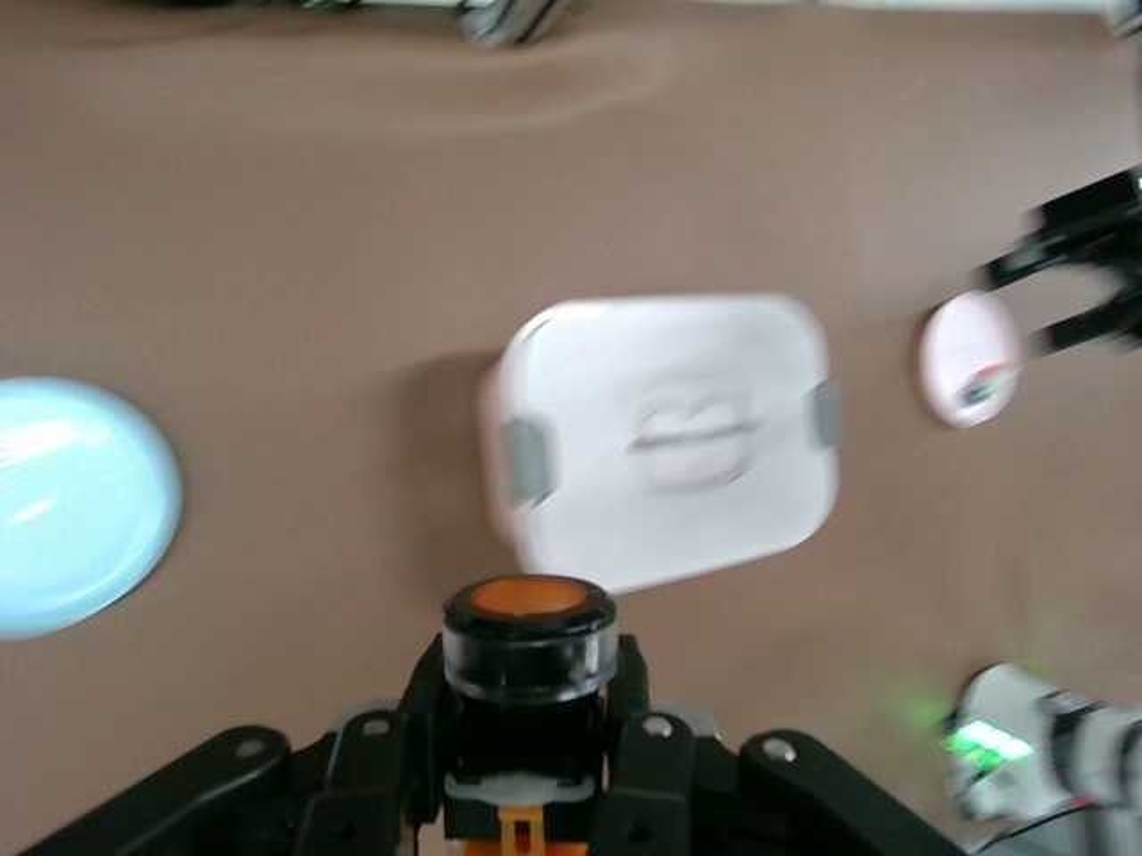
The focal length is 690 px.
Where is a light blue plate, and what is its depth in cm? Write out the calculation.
Position in the image: (90, 473)
Opposite edges: (90, 386), (90, 614)
Span in pixels = 614 - 386 = 228 px
True span ≈ 17.7 cm
Depth = focal length · true span / span in pixels = 690 · 17.7 / 228 = 53.6 cm
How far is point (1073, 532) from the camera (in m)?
1.117
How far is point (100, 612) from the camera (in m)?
0.543
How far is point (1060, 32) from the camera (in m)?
1.103
